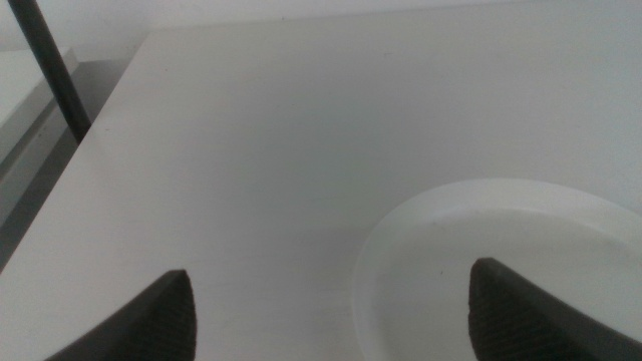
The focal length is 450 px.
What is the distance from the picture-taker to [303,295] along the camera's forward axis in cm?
26.3

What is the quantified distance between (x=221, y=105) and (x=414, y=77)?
0.631 ft

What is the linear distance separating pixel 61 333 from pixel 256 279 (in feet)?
0.36

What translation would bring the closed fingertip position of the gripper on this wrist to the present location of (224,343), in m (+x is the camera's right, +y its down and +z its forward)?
(-0.055, 0.056, 0.124)

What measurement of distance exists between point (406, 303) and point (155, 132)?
0.27 metres

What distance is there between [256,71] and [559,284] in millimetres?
352

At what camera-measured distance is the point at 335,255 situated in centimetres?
28.5

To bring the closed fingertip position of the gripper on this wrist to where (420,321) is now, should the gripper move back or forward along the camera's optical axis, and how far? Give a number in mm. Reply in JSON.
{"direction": "forward", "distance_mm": 125}

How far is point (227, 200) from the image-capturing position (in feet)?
1.09

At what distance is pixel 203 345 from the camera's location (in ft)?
0.80

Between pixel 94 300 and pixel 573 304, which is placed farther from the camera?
pixel 94 300

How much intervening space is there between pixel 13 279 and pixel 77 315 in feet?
0.19

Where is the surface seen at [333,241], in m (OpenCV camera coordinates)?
(0.008, 0.039, 0.295)

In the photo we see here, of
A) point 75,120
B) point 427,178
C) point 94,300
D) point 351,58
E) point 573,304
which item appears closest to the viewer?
point 573,304

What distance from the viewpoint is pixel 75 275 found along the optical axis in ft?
0.94

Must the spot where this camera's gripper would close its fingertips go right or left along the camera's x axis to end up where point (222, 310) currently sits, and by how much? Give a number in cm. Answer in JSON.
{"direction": "left", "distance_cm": 6.0}

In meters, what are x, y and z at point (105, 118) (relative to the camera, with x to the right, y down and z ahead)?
(-0.202, -0.058, 0.430)

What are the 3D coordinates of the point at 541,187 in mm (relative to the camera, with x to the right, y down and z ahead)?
(143, 4, 296)

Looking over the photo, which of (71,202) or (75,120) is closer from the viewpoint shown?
(71,202)

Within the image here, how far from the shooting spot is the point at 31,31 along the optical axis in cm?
35.2

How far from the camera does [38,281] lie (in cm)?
28.3

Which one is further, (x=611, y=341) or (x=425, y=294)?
(x=425, y=294)

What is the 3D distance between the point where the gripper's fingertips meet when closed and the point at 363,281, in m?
0.14

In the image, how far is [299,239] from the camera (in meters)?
0.30

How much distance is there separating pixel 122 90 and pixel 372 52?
26.9 centimetres

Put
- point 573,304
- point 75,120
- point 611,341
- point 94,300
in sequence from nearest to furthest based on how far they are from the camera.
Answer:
1. point 611,341
2. point 573,304
3. point 94,300
4. point 75,120

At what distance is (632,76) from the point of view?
1.403 feet
